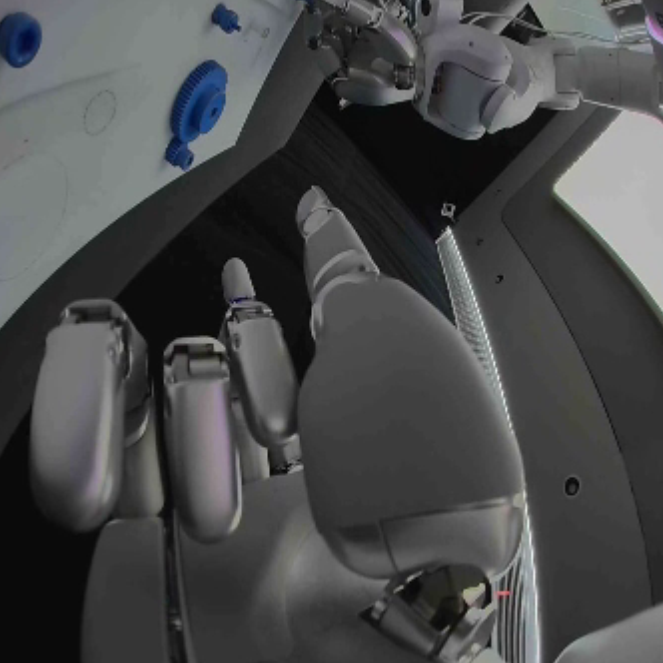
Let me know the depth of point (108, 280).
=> 21.8 cm.
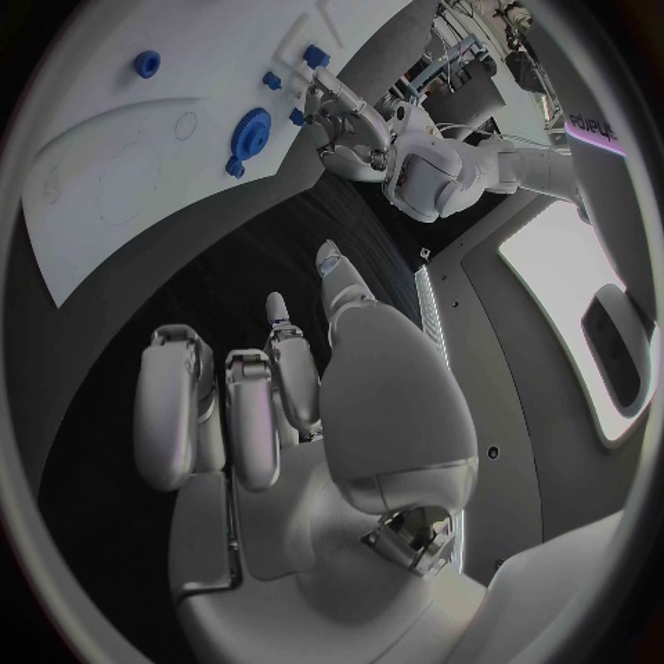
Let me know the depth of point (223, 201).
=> 25.6 cm.
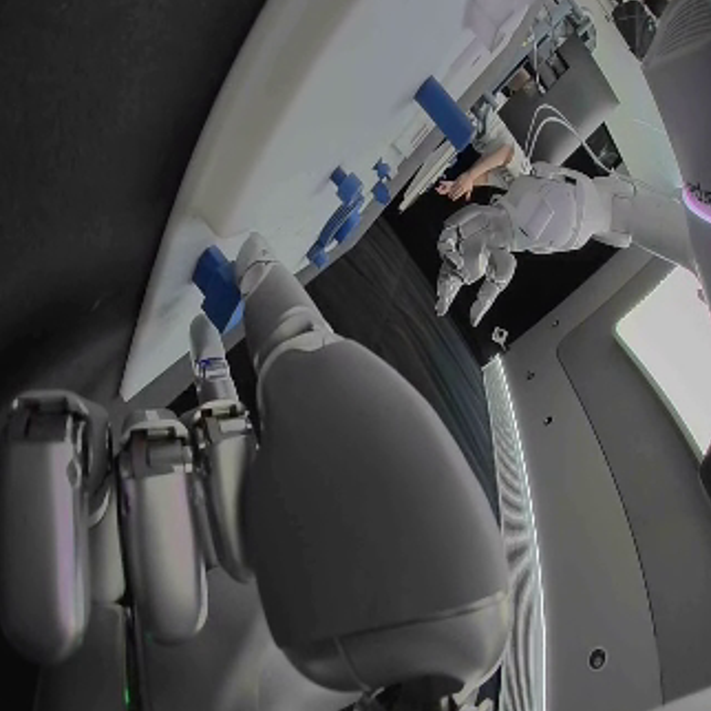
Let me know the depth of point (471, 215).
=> 44.7 cm.
